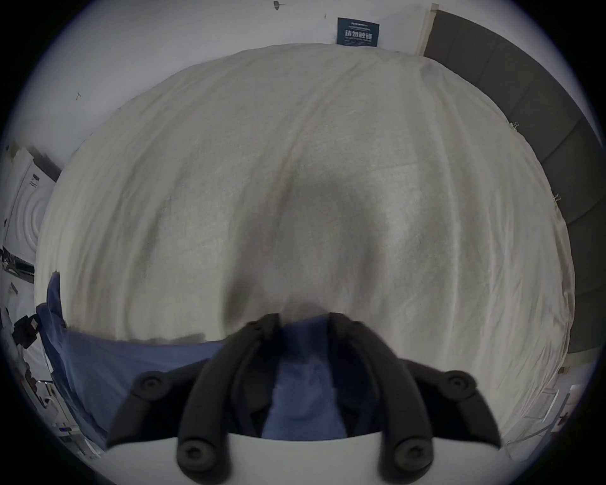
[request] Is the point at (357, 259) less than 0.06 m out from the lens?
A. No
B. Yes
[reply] A.
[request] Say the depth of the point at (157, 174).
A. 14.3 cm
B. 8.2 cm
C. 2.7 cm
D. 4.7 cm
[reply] A.
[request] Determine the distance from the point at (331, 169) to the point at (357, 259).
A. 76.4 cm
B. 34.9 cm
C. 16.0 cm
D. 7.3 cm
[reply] D.
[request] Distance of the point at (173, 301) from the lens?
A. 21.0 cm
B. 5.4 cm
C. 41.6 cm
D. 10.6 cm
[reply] D.
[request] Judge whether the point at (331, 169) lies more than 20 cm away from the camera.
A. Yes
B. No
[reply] B.
